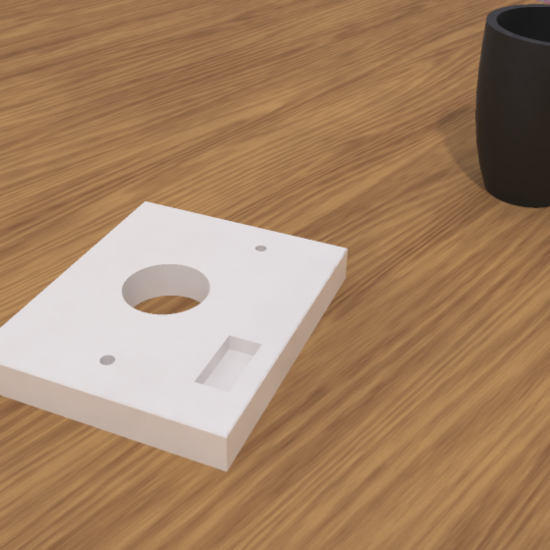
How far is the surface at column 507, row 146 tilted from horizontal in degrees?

79 deg.

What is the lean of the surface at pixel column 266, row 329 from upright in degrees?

90 deg.

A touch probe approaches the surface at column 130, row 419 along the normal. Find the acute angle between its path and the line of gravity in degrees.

90 deg.

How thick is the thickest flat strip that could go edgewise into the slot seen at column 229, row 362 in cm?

1 cm.

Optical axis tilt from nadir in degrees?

56 deg.

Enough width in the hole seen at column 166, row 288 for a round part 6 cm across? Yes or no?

No.

